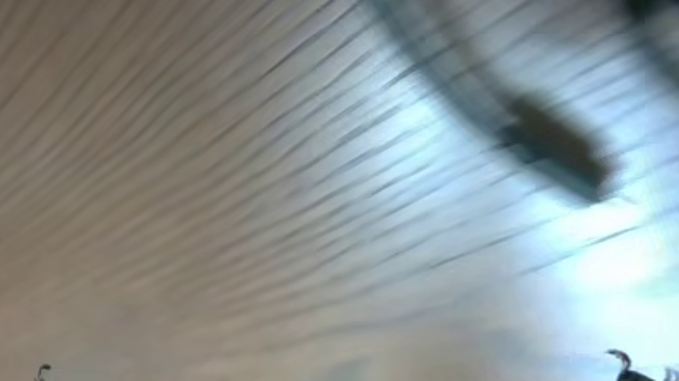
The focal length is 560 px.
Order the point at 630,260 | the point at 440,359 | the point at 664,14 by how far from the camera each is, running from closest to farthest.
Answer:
the point at 664,14 → the point at 630,260 → the point at 440,359

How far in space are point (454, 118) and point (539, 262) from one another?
53 mm

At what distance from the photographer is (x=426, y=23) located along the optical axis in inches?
4.56

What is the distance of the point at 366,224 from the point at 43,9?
99 millimetres

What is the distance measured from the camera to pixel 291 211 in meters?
0.161

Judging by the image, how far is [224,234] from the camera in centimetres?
17.6

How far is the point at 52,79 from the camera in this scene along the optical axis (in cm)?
14.6

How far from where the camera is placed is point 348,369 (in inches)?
8.49

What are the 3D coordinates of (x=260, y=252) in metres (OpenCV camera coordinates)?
(-0.025, 0.020, 0.178)

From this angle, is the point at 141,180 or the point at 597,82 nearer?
the point at 597,82

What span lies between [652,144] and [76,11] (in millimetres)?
134

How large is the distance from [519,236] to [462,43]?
0.058 metres

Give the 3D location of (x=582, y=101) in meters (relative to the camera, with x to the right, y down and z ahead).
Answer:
(0.051, -0.018, 0.120)

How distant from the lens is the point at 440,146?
13.5cm

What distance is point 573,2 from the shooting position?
10.8 cm

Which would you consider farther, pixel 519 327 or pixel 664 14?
pixel 519 327

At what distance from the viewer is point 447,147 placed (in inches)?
5.33

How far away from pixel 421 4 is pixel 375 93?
2.3 centimetres

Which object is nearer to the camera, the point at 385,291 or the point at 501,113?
the point at 501,113

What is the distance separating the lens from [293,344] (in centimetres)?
21.1

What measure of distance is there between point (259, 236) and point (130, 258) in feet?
0.183

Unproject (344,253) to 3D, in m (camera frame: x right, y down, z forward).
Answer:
(0.001, 0.019, 0.169)

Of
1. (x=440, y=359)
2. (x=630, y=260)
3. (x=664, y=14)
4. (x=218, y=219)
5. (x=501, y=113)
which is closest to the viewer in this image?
(x=664, y=14)
